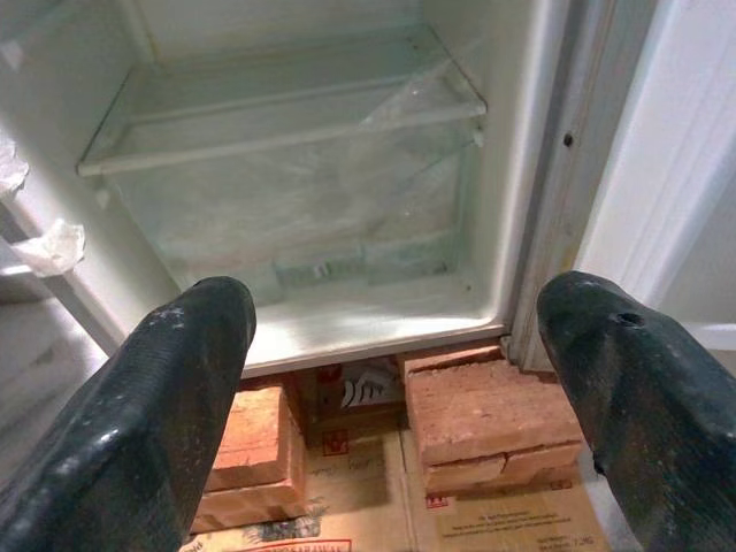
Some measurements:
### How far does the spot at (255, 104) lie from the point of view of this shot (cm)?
54.8 centimetres.

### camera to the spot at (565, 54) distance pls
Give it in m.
0.312 metres.

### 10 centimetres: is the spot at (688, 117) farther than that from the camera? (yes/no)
Yes.

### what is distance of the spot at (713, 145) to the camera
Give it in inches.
9.3 inches.

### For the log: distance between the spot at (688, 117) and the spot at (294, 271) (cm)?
43.0 centimetres.

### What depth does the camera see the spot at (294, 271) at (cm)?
57.7 centimetres.

